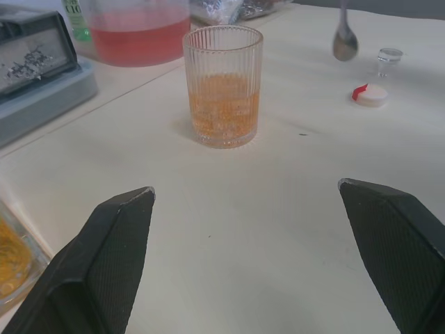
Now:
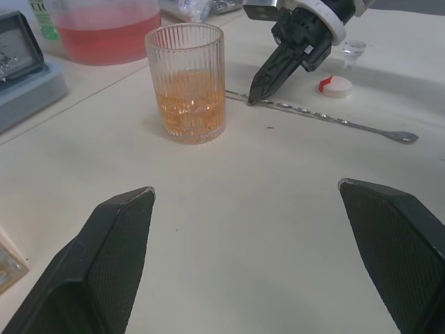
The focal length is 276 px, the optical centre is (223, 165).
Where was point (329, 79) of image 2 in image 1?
[364, 87]
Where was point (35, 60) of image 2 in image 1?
[69, 60]
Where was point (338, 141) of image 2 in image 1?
[376, 151]
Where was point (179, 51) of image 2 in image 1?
[216, 52]
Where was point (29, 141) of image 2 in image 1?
[60, 138]
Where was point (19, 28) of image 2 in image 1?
[57, 27]
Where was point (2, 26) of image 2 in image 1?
[41, 26]
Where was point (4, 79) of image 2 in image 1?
[39, 77]
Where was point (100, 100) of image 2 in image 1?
[129, 101]
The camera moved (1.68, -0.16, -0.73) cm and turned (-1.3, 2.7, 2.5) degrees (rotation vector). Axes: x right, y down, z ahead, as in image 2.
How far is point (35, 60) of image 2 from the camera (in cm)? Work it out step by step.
In image 1: (69, 60)
Lens distortion: small
Corrected for the turn = (69, 60) rotated by (1.3, -2.7, -2.5) degrees = (45, 57)
Shift in x = 45 - 35 = 10 px
Pixels from centre = 45 - 223 = -178 px
Depth = (focal length * move right - pixels from centre * move ahead) / shift = (276 * 1.68 - (-178) * (-0.73)) / 10 = (463.68 - 129.94) / 10 = 333.74 / 10 = 33.4 cm
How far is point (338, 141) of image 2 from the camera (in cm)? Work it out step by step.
In image 1: (376, 151)
Lens distortion: small
Corrected for the turn = (376, 151) rotated by (1.3, -2.7, -2.5) degrees = (359, 139)
Shift in x = 359 - 338 = 21 px
Pixels from centre = 359 - 223 = 136 px
Depth = (focal length * move right - pixels from centre * move ahead) / shift = (276 * 1.68 - 136 * (-0.73)) / 21 = (463.68 - (-99.28)) / 21 = 562.96 / 21 = 26.8 cm
